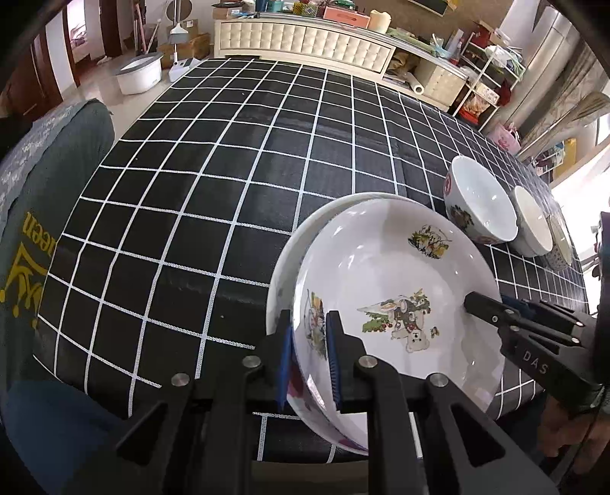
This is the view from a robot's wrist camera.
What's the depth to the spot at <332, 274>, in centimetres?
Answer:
14.0
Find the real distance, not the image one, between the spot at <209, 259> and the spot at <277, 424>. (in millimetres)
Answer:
127
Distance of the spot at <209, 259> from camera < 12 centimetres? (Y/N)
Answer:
N
